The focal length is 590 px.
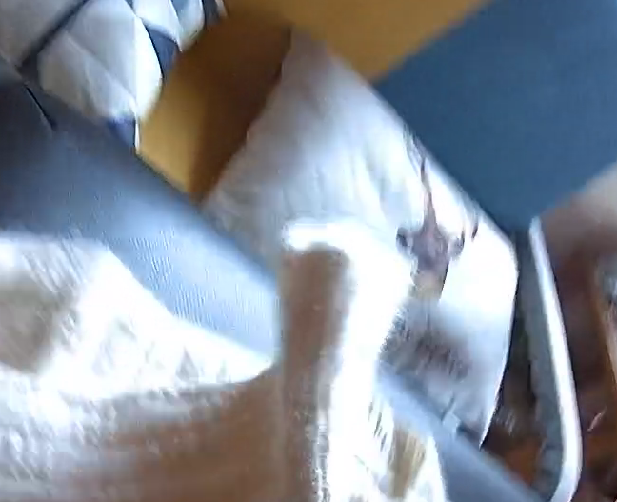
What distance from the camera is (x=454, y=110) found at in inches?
31.18

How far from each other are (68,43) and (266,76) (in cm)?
33.9

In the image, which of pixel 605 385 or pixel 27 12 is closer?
pixel 27 12

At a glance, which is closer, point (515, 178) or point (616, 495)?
point (515, 178)

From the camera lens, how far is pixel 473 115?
2.618ft

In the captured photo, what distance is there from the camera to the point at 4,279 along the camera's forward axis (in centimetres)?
16.3

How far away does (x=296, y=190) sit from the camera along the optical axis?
0.594 meters

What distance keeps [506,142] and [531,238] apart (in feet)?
0.624

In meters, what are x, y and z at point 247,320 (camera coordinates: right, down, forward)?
(-0.030, 0.033, 0.282)

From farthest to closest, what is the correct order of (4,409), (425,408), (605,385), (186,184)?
(605,385)
(186,184)
(425,408)
(4,409)

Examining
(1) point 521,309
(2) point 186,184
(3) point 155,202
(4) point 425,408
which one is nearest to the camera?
(3) point 155,202

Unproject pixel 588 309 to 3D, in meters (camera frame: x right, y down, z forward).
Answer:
(0.612, 0.105, 1.174)

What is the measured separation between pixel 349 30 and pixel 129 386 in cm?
63.6

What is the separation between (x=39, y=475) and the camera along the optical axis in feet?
0.475

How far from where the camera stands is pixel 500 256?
2.706 feet

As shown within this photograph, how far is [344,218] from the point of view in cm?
61.7

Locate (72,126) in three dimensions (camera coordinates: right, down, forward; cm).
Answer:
(-10.7, -6.1, 25.2)

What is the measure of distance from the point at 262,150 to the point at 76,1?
25.1cm

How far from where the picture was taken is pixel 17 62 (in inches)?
16.41

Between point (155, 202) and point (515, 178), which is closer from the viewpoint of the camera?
point (155, 202)

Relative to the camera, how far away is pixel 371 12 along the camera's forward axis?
70.4cm

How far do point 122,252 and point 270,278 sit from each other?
0.314ft

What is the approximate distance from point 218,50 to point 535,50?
1.388ft
